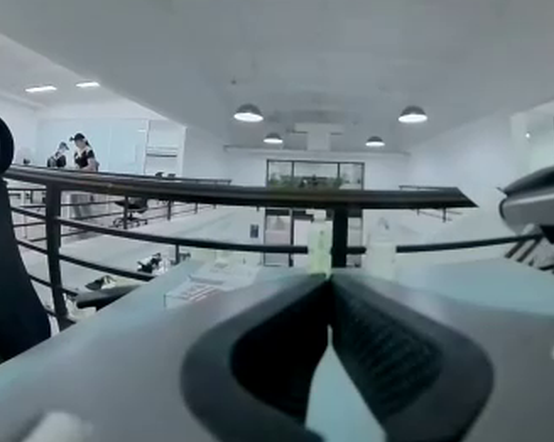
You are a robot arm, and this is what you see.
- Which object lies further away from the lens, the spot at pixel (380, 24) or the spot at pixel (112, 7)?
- The spot at pixel (380, 24)
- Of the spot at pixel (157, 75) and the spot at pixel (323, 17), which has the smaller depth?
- The spot at pixel (323, 17)
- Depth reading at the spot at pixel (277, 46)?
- ~3.7 m
